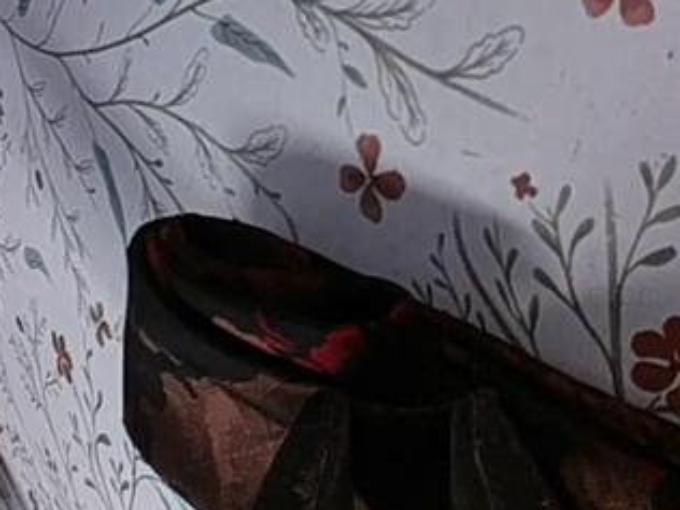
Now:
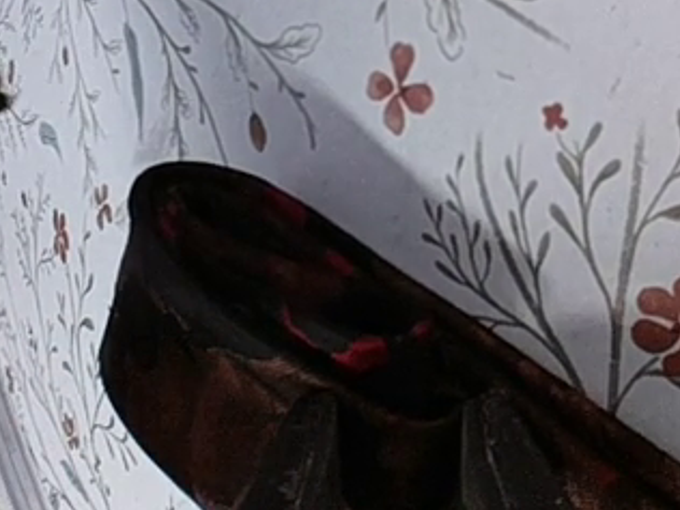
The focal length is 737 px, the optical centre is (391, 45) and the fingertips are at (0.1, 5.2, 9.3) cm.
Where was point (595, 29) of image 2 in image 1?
[548, 97]
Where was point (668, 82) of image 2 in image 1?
[626, 138]
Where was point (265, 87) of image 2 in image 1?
[241, 191]
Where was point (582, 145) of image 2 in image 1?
[554, 209]
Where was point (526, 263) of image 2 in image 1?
[519, 327]
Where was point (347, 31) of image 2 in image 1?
[312, 129]
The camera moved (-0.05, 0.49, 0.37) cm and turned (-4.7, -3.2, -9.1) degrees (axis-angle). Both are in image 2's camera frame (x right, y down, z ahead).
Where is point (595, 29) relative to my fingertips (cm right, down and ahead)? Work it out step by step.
Match in image 1: (548, 97)
Lens distortion: small
Without the rotation = (548, 97) rotated by (4.7, 3.2, 9.1) degrees = (585, 65)
Disparity in y = 65 − 29 = 36 px
Pixels from centre = 65 − 45 = 20 px
Depth = (focal length × move down − pixels from centre × move ahead) / disparity = (737 × 0.49 − 20 × 0.37) / 36 = (361.13 − 7.4) / 36 = 353.73 / 36 = 9.8 cm
Right of the camera = (x − centre x) × depth / focal length = (595 − 391) × 9.8 / 737 = 2.7 cm
Down from the camera = (y − centre y) × depth / focal length = (29 − 45) × 9.8 / 737 = -0.2 cm
Offset = (right, down, depth) − fingertips = (2.7, -0.2, 9.8) − (0.1, 5.2, 9.3) = (2.6, -5.4, 0.5) cm
Between the fingers? no
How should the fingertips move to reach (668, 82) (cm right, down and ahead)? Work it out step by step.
Match in image 1: (626, 138)
Lens distortion: too large to triangulate
Depth ≈ 8.5 cm
Right of the camera ≈ 3.4 cm
Down from the camera ≈ 0.5 cm
Offset = (right, down, depth) − fingertips = (3.4, 0.5, 8.5) − (0.1, 5.2, 9.3) = (3.3, -4.7, -0.8) cm
Between the fingers? no
